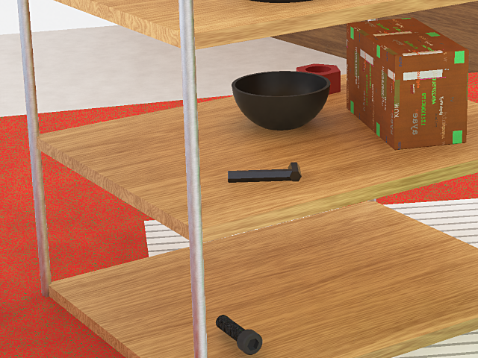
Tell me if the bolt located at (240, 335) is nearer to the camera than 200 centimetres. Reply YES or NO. YES.
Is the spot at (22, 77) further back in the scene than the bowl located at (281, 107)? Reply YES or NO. YES.
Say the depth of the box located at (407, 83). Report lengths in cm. 108.5 centimetres.
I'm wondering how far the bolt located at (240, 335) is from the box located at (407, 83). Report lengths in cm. 24.2 centimetres.
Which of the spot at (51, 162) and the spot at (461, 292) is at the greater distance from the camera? The spot at (51, 162).
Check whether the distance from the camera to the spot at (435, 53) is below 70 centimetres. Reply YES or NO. NO.
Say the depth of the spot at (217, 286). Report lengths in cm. 119.8 centimetres.
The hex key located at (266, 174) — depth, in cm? 103.5 centimetres.
